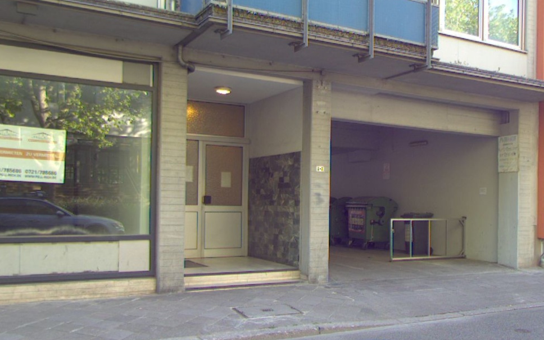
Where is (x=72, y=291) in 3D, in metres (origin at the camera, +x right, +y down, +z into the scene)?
(-2.74, 1.62, 7.78)

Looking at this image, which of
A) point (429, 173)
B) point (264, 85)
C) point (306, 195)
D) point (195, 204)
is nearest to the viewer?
point (306, 195)

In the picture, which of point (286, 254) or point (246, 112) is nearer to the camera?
point (286, 254)

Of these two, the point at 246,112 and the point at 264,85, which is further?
the point at 246,112

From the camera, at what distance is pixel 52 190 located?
20.8 meters

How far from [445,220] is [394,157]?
2.70 meters

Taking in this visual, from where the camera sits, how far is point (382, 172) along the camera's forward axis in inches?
636

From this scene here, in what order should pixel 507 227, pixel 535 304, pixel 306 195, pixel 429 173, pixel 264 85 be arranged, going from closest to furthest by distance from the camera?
pixel 535 304 < pixel 306 195 < pixel 264 85 < pixel 507 227 < pixel 429 173

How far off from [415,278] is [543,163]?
4439 millimetres

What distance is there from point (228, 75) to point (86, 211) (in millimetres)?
6453

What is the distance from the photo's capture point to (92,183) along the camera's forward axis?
514 inches

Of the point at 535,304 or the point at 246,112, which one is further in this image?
the point at 246,112

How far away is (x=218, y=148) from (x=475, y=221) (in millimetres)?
6350

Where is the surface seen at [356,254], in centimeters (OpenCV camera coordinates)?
(202, 193, 1297)

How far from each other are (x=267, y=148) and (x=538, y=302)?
5.44 metres

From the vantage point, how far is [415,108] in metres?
11.3

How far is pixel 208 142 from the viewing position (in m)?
11.2

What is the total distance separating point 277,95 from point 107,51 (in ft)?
11.4

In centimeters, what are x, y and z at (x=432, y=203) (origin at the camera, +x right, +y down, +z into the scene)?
(423, 86, 1428)

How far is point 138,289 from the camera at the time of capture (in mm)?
8136

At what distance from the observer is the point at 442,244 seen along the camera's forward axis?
13.1m

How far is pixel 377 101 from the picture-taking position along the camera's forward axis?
10.8m

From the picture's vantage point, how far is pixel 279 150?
10330 mm
